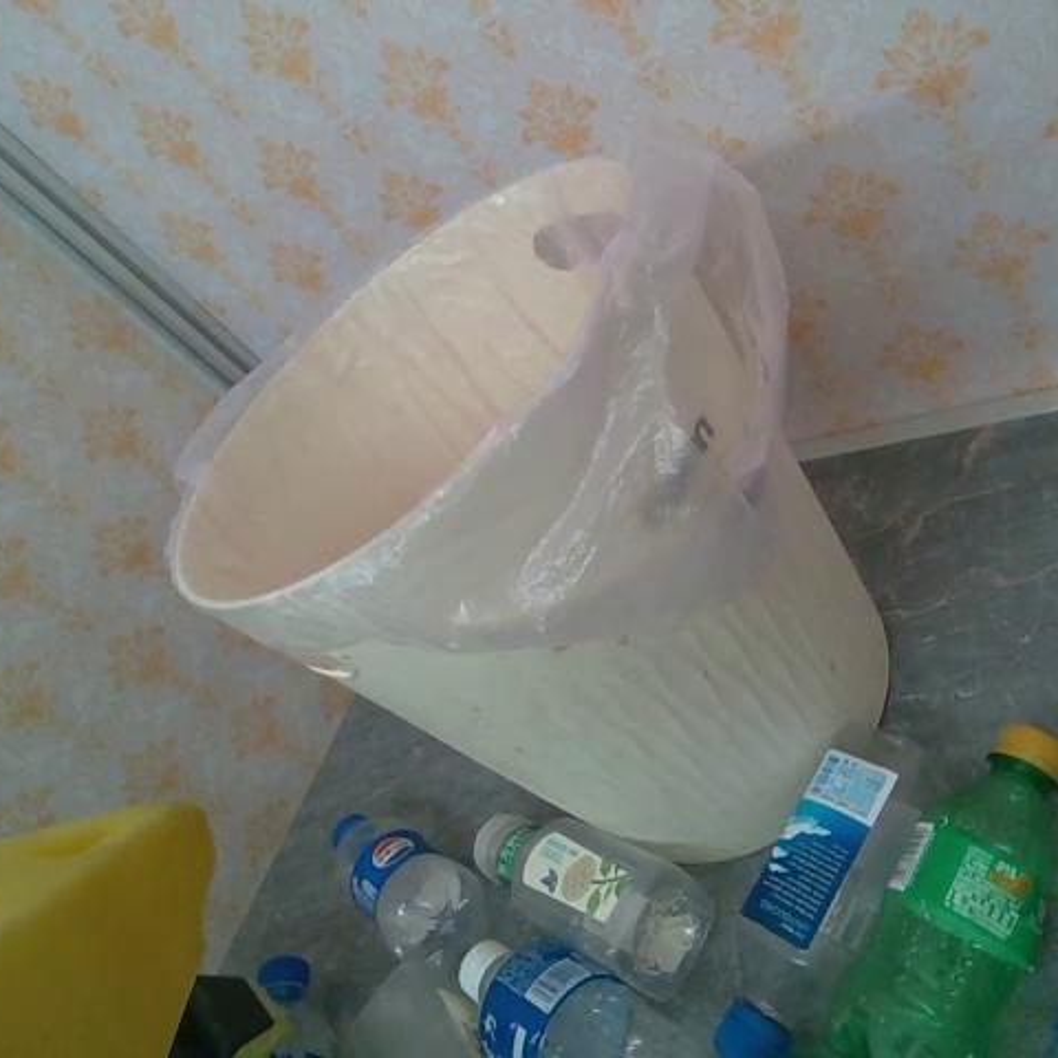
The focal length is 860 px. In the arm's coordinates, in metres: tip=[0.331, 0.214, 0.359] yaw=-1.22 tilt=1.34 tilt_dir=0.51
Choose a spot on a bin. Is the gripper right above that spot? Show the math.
Bin: pixel (660, 728)
Going straight down, the gripper lands: below the image
Error right in the image ~ -0.120 m
Error up in the image ~ 0.173 m
Image right, in the arm's axes = (cos(yaw), sin(yaw)) = (cos(-1.22), sin(-1.22)) = (0.344, -0.939)
Image up, in the arm's axes = (-sin(yaw), cos(yaw)) = (0.939, 0.344)
Move = error right * image right + error up * image up = -0.120 * (0.344, -0.939) + 0.173 * (0.939, 0.344) = (0.121, 0.172) m
Goal = tip + move = (0.331, 0.214) + (0.121, 0.172) = (0.452, 0.386) m
Distance to move = sqrt(0.121**2 + 0.172**2) = 0.210 m
Lined up (within 0.02 m)? 0.210 >= 0.02, so no
